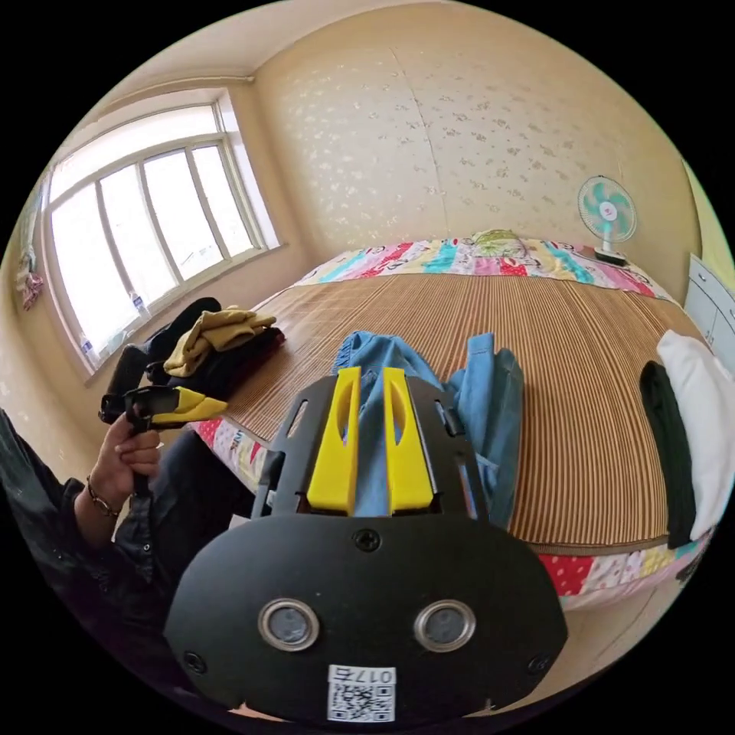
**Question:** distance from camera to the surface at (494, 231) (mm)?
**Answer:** 922 mm

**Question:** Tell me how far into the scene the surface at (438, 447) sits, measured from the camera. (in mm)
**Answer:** 74 mm

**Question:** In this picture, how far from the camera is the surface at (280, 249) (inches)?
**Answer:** 60.0 in

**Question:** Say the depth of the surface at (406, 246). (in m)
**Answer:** 1.275 m

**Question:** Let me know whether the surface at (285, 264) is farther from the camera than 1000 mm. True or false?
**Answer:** True

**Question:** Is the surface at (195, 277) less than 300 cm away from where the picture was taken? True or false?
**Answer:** True

